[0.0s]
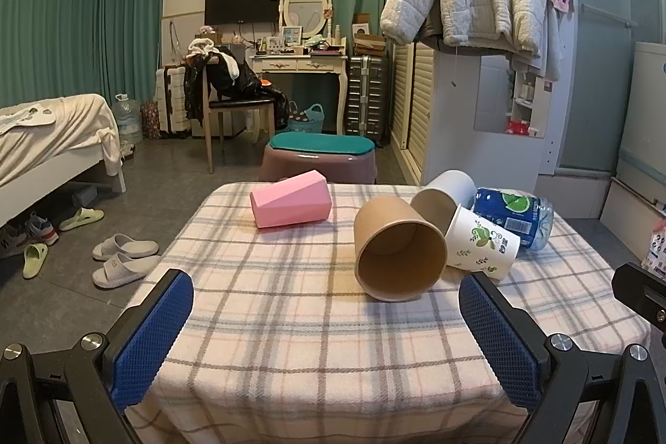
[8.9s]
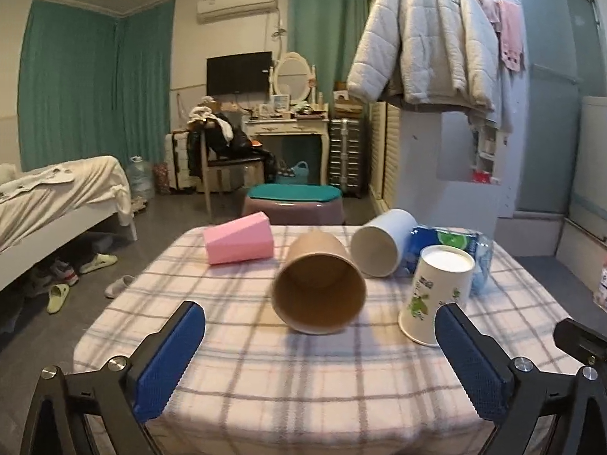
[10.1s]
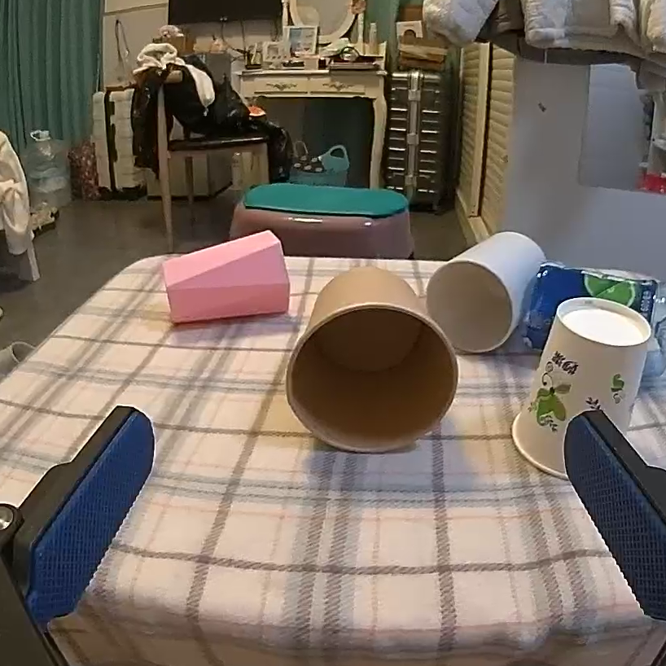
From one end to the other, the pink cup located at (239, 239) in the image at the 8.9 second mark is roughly 97 millimetres.
